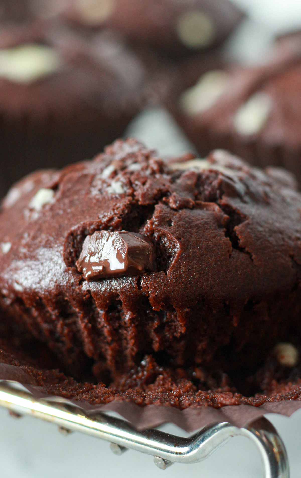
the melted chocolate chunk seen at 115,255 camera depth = 17 centimetres
